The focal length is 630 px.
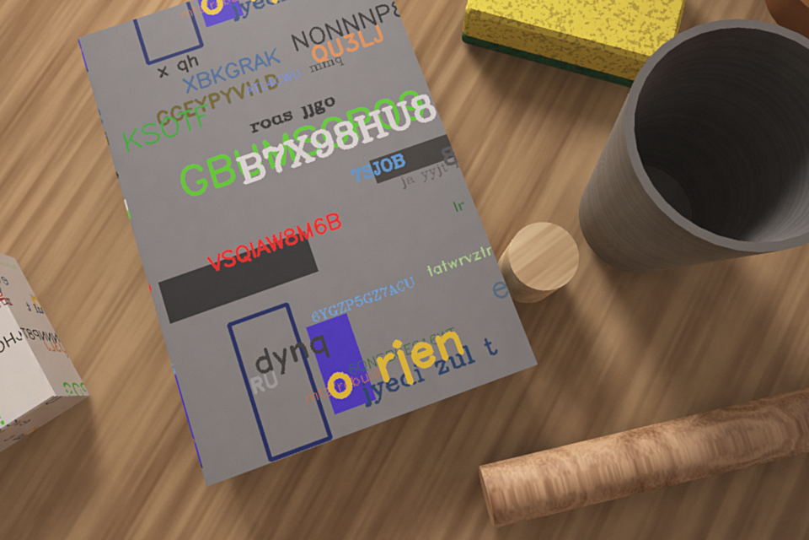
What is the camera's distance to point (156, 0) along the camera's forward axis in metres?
0.317

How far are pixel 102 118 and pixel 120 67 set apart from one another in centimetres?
2.4

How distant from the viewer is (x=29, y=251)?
29.4 centimetres

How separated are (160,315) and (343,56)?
0.134 metres

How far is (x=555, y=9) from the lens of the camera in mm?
284

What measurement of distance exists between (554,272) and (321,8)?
6.11 inches

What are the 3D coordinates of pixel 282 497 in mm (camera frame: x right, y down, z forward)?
(-53, 98, 273)

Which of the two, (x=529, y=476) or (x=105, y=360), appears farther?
(x=105, y=360)

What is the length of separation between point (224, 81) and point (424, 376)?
0.153 metres

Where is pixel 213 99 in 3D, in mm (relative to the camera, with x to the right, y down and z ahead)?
(-83, -74, 273)

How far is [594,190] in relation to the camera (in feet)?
0.829

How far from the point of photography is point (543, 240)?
25.4 centimetres

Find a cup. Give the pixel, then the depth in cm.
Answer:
(706, 153), 26.7 cm

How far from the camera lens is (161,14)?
28.1cm

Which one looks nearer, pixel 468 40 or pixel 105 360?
pixel 105 360

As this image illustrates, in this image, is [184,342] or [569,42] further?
[569,42]

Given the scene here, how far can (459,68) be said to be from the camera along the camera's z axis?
0.309m

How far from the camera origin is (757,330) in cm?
28.4
